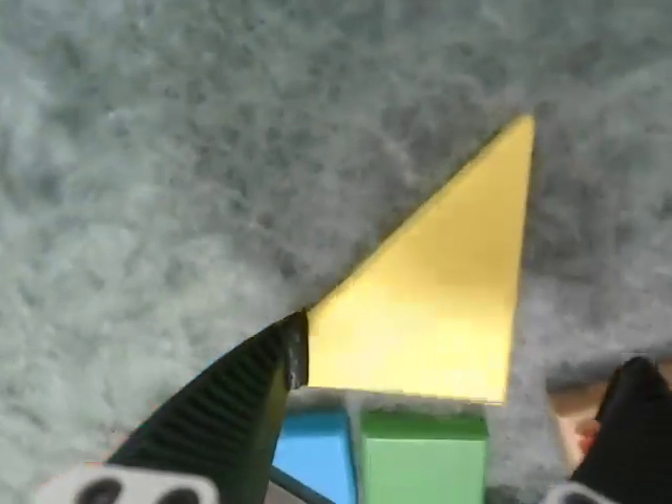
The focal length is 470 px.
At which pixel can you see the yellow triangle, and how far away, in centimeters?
[442,306], 11.4 centimeters

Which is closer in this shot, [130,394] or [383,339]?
[383,339]

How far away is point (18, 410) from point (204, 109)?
12.2cm

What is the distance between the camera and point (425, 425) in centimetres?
13.1

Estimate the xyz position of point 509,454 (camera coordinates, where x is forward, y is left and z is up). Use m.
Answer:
(0.137, -0.047, -0.058)

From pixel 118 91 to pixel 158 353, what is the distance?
7.3 centimetres

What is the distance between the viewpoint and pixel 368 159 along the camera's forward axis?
11.1 centimetres

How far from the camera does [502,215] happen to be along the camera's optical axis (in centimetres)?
10.5

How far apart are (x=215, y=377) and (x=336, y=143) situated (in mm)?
58

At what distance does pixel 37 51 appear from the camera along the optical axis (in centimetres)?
11.1

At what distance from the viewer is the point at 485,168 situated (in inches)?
3.99

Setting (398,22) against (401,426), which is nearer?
(398,22)

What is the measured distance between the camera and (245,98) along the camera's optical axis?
10.9 centimetres

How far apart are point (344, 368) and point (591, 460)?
2.38 inches

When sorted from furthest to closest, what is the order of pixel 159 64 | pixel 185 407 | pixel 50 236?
pixel 50 236 > pixel 159 64 > pixel 185 407

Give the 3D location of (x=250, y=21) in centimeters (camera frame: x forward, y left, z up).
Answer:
(10.3, 2.1, 5.0)

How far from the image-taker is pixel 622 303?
0.380 ft

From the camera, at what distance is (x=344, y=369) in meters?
0.12
